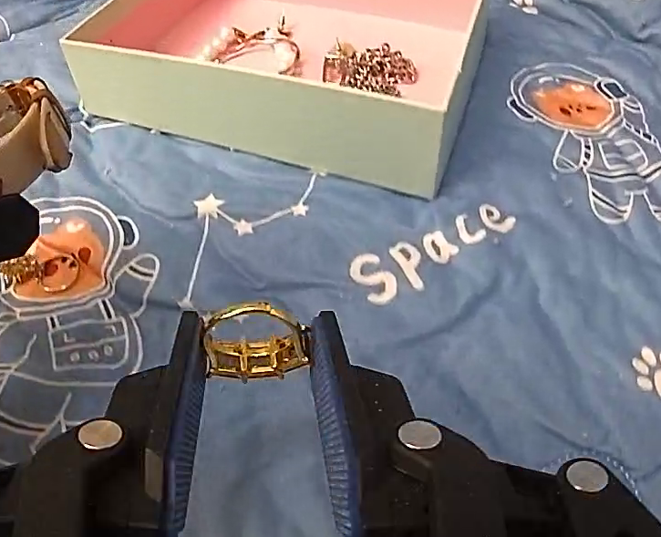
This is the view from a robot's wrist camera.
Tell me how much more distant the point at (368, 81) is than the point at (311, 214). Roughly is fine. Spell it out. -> Five centimetres
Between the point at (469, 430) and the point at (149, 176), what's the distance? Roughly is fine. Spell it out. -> Eighteen centimetres
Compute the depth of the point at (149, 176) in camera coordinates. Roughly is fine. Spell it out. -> Twenty-five centimetres
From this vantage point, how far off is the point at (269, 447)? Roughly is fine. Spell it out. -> Eighteen centimetres
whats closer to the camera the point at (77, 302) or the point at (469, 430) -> The point at (469, 430)
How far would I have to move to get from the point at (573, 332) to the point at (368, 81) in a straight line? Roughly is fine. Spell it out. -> Seventeen centimetres
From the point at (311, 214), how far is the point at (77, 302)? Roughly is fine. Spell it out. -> Ten centimetres
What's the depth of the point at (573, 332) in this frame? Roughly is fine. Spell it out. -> Twenty centimetres
